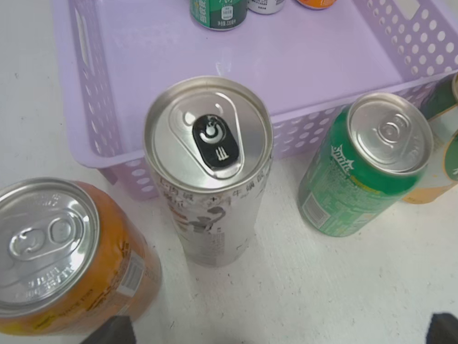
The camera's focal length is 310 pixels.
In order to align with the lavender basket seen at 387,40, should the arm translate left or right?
Right.
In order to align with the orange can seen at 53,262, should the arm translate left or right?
Left.
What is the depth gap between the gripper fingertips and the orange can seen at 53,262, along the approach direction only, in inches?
1.3 in.
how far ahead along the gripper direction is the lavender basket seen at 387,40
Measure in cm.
33.0 cm.
